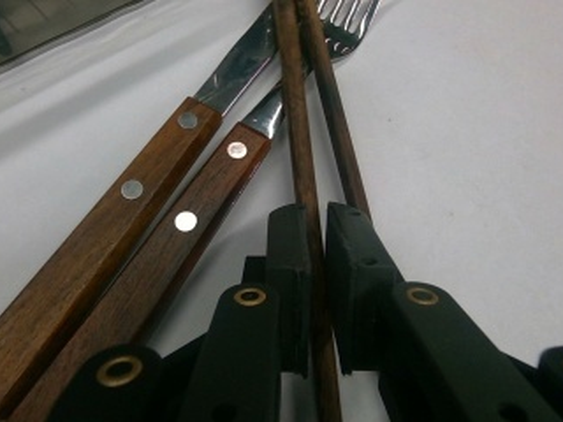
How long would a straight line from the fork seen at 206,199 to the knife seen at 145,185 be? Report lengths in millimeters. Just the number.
18

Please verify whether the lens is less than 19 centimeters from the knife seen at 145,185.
Yes

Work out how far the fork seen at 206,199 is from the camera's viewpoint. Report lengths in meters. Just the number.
0.109

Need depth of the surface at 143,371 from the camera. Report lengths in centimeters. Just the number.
5.5

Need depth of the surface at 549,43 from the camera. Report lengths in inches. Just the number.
6.4

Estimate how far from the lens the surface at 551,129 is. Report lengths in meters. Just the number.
0.145

